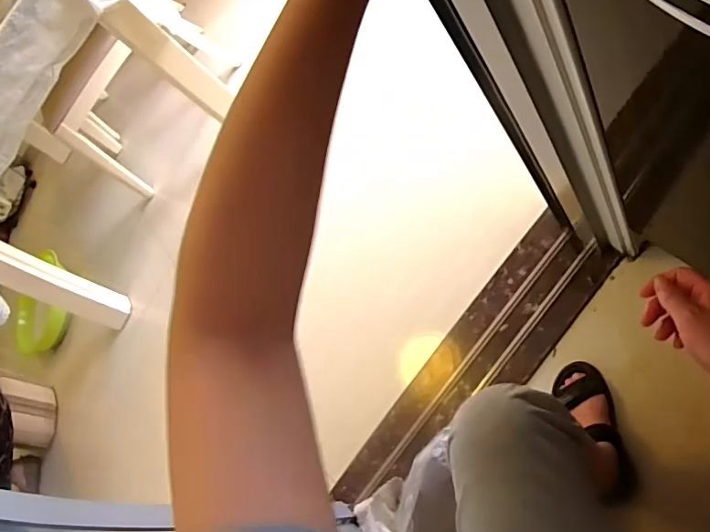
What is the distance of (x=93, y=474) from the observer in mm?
1724

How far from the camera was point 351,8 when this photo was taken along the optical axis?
0.923ft

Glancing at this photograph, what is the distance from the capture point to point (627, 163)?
2.943 feet

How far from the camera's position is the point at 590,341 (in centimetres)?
86.7

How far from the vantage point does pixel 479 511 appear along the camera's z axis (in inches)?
18.46

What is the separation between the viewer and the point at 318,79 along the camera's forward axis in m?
0.28
